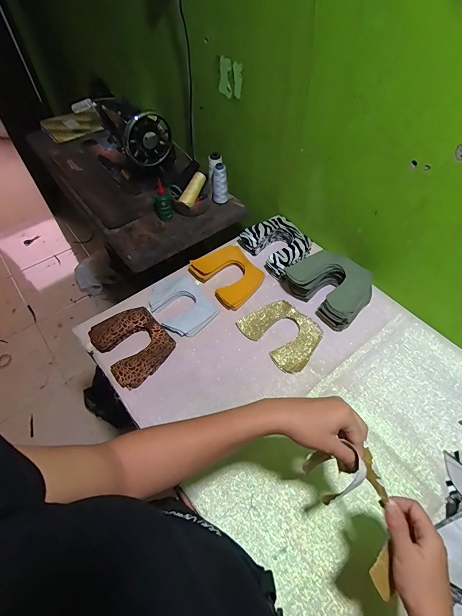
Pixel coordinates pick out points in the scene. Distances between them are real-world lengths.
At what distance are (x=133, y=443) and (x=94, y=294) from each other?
1.557 meters

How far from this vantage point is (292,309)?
72.8cm

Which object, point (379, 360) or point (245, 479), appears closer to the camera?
point (245, 479)

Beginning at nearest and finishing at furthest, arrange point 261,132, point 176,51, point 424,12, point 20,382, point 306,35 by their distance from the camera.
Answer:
point 424,12 → point 306,35 → point 261,132 → point 176,51 → point 20,382

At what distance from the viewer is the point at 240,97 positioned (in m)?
0.847

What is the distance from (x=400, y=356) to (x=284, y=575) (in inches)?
17.57

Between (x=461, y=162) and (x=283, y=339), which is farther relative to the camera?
(x=283, y=339)

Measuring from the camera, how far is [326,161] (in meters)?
0.731

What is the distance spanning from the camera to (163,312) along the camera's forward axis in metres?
0.744

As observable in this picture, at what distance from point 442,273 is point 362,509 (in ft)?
1.466

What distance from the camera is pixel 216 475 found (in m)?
0.547

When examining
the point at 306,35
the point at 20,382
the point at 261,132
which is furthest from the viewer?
the point at 20,382

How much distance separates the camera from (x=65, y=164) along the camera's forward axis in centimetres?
104.8

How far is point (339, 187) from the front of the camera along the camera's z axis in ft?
2.406

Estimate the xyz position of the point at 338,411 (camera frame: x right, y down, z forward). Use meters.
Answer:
(0.123, 0.119, 0.371)

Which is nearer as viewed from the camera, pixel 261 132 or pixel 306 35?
pixel 306 35

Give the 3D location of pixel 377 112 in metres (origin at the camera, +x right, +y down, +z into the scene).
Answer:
(0.268, -0.358, 0.596)

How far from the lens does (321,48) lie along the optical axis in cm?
61.6

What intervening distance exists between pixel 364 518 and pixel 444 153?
0.590m

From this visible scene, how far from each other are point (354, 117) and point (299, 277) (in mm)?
327

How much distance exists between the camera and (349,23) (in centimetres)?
55.7

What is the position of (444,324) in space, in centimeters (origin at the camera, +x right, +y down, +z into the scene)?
(44.0, 3.4, 67.1)

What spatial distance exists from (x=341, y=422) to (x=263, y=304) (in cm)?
41.8
